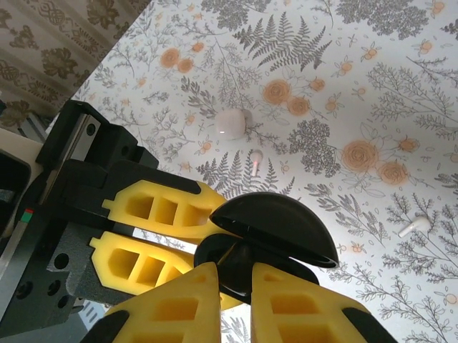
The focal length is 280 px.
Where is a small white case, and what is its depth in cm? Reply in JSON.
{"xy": [231, 123], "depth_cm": 39.8}
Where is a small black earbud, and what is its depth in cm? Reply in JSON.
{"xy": [236, 261], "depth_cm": 8.9}
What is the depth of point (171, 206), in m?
0.122
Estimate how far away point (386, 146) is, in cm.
33.6
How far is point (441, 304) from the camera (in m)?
0.280
